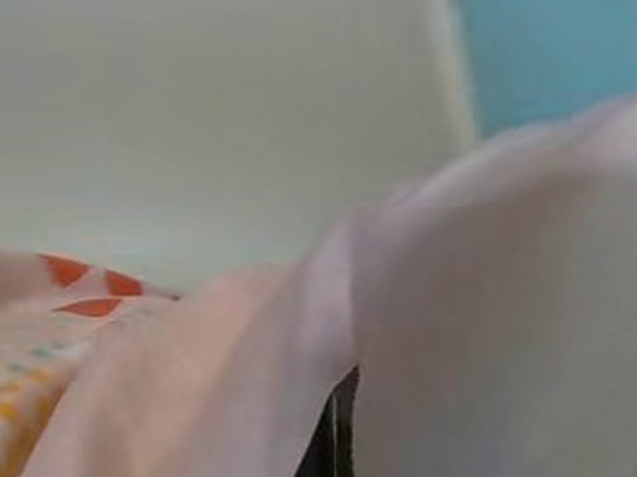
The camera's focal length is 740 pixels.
Would you say point x=187, y=387 sits under 25 cm away from the camera? (Y/N)
Y
Depth-wise, point x=204, y=354 or point x=320, y=360: which comes first?
point x=320, y=360
What's the range from the camera to point x=481, y=418? Round it.
6 cm
what depth is point x=501, y=318 at
Round it.
6 cm
What's the distance from my viewpoint to point x=151, y=443? Round it.
13 cm
